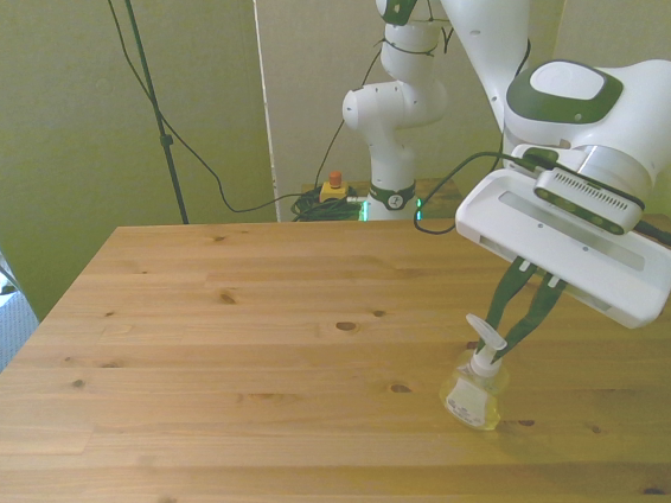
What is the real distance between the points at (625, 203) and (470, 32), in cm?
33.2
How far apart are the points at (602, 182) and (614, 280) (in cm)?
9.0
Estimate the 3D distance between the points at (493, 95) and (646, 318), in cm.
37.3
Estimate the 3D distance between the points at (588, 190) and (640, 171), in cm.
4.9
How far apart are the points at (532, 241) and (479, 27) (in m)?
0.333
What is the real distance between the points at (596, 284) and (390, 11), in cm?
56.5
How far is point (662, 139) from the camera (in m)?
0.435
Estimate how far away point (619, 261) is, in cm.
42.0
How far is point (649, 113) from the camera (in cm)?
43.9
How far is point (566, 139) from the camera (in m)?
0.480
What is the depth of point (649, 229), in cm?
43.5
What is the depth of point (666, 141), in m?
0.436
